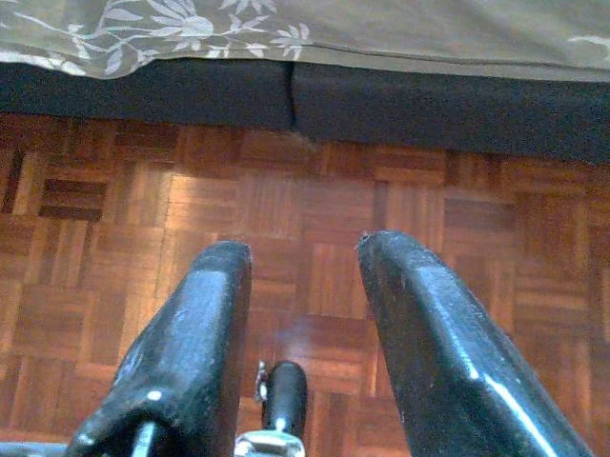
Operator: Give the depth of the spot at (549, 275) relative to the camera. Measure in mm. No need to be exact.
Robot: 687 mm
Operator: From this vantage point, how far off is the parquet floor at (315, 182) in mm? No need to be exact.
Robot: 732 mm
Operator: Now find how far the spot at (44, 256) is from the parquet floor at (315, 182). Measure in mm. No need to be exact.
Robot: 564 mm
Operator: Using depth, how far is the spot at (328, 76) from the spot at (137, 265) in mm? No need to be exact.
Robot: 500 mm
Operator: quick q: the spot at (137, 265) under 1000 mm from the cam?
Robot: Yes
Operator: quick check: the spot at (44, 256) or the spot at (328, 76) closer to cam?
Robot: The spot at (328, 76)
